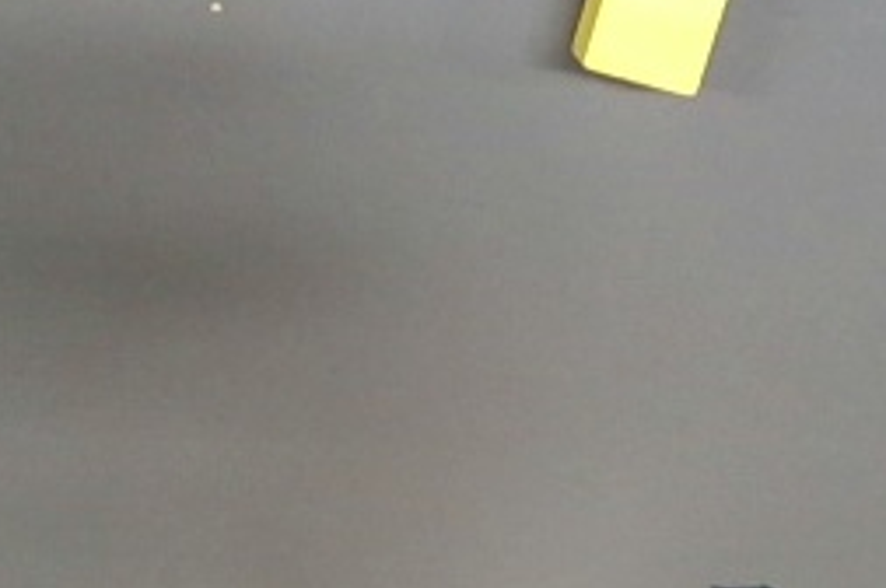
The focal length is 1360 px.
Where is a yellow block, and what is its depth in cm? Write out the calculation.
Position in the image: (653, 15)
Endpoints: (587, 6), (712, 42)
Size in pixels = √((712 - 587)² + (42 - 6)²) = 130 px
Actual size ≈ 5.4 cm
Depth = focal length × actual size / size in pixels = 1360 × 5.4 / 130 = 56.5 cm
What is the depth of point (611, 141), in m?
0.623
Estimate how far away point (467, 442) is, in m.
0.656
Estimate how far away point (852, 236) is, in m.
0.628
